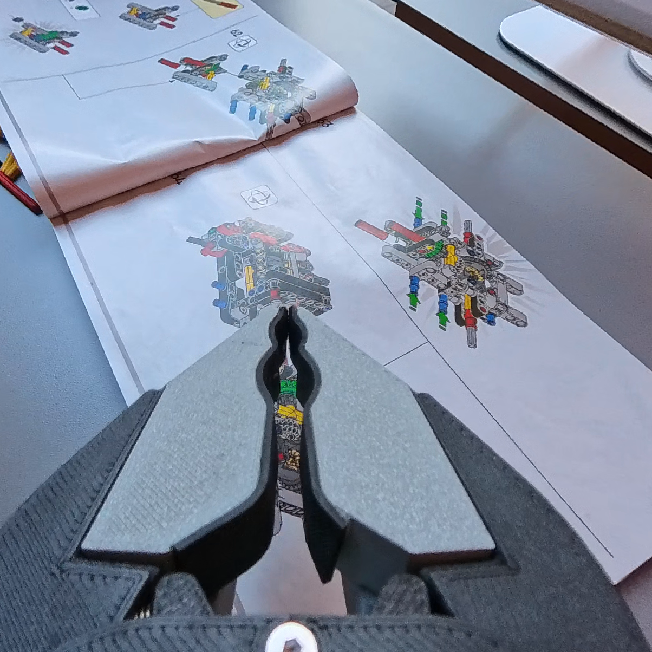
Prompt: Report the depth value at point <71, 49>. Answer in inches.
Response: Estimated at 11.6 in.

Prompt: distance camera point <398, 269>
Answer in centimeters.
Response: Roughly 21.6 cm from the viewpoint.

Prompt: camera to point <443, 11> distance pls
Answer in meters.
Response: Somewhere near 0.362 m.

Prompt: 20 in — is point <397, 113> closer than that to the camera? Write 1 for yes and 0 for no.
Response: 1

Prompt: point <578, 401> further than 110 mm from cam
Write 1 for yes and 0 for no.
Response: 1

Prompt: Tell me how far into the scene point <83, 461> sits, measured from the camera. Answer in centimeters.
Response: It's about 7.3 cm away.

